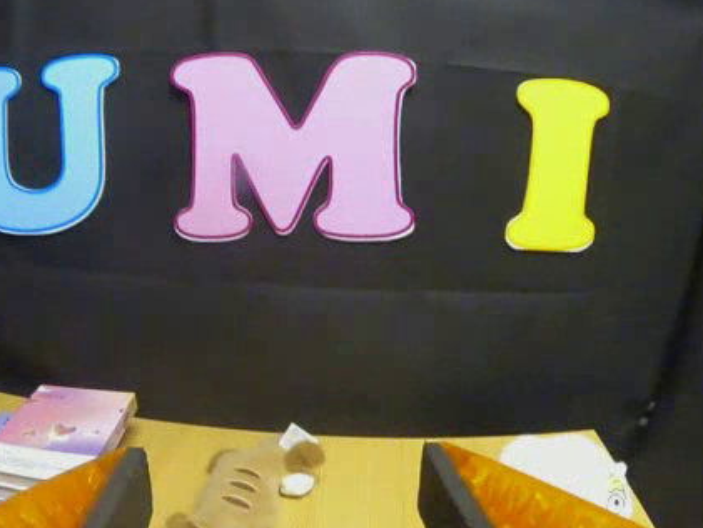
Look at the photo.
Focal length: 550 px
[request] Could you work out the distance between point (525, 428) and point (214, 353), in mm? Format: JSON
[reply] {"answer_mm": 593}
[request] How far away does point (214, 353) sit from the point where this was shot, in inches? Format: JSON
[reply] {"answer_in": 34.8}
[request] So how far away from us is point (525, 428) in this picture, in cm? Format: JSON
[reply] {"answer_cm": 96.2}
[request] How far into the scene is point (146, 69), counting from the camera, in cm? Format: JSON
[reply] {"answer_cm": 75.3}
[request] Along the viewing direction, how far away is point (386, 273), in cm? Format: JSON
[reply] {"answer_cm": 86.6}
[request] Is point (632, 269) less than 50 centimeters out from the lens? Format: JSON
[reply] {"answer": false}
